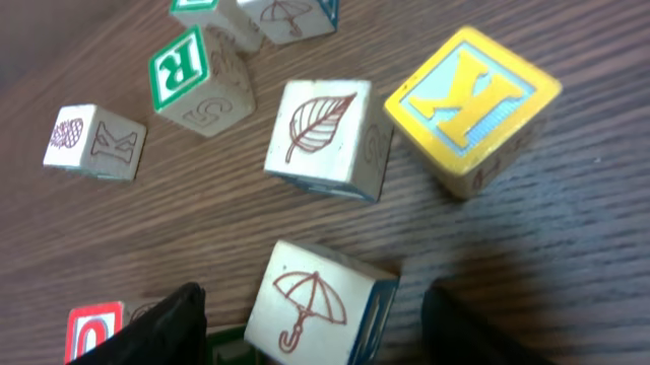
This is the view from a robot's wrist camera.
Question: depth of pixel (27, 261)
A rough figure will do.
Answer: Roughly 0.20 metres

Question: Please tell me whether pixel (569, 325) or pixel (348, 43) is farther from the camera.
Answer: Pixel (348, 43)

Question: Is the gap between the camera and pixel (258, 311) smaller than 0.047 metres?
Answer: No

Question: Kindly provide the distance between pixel (315, 267) and pixel (497, 289). A rough figure will do.
Answer: Roughly 0.05 metres

Question: Say the depth of pixel (497, 289). A rough figure will do.
Answer: Roughly 0.10 metres

